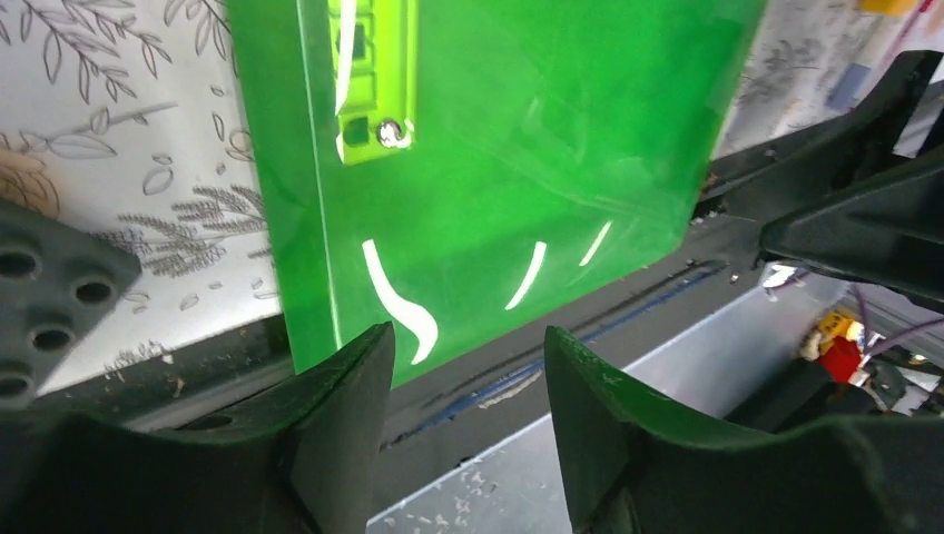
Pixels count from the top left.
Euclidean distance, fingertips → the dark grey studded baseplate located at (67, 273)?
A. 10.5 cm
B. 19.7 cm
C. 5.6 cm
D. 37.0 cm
A.

